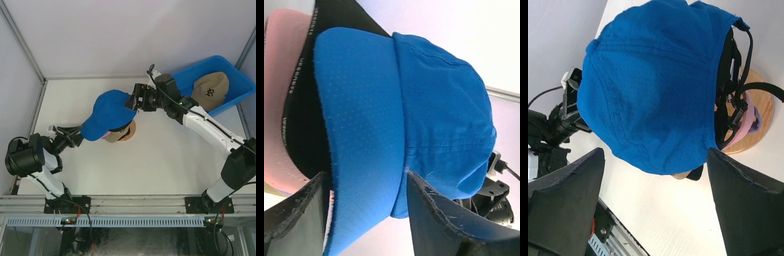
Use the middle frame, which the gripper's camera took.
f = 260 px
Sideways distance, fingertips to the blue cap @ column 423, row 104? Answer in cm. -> right 3.7
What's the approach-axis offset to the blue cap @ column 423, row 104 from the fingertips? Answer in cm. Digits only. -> 4.9
